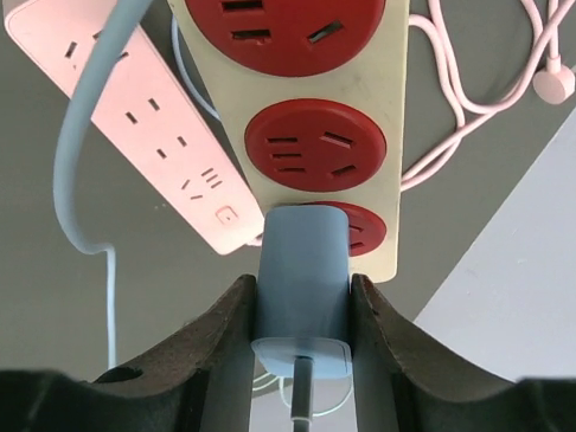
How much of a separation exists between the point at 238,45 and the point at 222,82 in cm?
1.3

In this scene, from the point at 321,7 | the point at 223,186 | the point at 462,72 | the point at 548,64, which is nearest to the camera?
the point at 321,7

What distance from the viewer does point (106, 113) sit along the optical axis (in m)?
0.22

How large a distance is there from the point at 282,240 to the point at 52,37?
13.4cm

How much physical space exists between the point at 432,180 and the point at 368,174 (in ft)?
1.19

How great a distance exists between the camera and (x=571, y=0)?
0.30 meters

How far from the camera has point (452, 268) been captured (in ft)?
2.17

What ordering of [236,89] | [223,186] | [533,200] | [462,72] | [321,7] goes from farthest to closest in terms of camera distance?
[533,200], [462,72], [223,186], [236,89], [321,7]

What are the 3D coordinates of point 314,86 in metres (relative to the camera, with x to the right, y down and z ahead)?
(0.006, -0.029, 0.104)

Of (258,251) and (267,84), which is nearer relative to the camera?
(267,84)

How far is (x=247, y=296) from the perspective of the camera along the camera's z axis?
0.398 ft

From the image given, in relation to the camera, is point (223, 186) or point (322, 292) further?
point (223, 186)

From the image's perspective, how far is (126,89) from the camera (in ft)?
0.72

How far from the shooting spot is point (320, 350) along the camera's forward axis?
0.12 meters

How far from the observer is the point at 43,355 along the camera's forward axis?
0.36 meters

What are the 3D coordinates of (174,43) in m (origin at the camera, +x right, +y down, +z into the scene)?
(-0.058, -0.089, 0.243)

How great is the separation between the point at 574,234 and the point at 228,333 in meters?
0.56

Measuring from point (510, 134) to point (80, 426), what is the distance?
518mm

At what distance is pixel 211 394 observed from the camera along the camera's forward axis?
0.263 feet

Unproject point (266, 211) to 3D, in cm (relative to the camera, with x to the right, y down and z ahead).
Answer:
(-0.7, -0.2, 15.0)

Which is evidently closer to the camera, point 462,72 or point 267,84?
point 267,84

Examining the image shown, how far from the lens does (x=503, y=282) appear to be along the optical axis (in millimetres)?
607

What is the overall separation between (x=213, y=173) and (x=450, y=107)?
0.749ft
